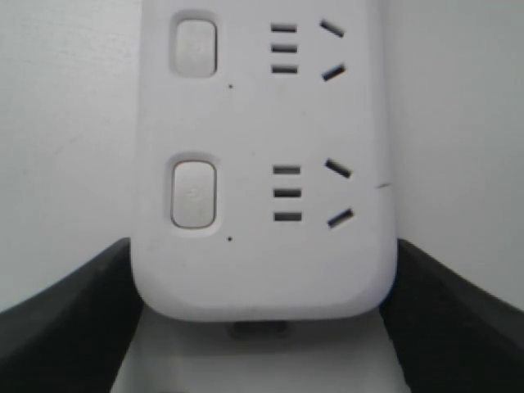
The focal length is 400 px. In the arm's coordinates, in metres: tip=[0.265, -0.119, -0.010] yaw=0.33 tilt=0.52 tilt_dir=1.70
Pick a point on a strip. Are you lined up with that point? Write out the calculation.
Strip: pixel (262, 164)
Where the gripper would land: (266, 285)
Gap right in the picture: about -0.004 m
Gap up in the picture: about 0.032 m
Picture right, in the arm's axes = (cos(yaw), sin(yaw)) = (cos(0.33), sin(0.33)) = (0.946, 0.324)
Picture up, in the arm's axes = (-sin(yaw), cos(yaw)) = (-0.324, 0.946)
Move = gap right * picture right + gap up * picture up = -0.004 * (0.946, 0.324) + 0.032 * (-0.324, 0.946) = (-0.014, 0.029) m
New position = tip + move = (0.265, -0.119) + (-0.014, 0.029) = (0.251, -0.090) m
Distance to move = sqrt((-0.014)^2 + 0.029^2) = 0.032 m
Lined up (within 0.02 m)? 0.032 >= 0.02, so no
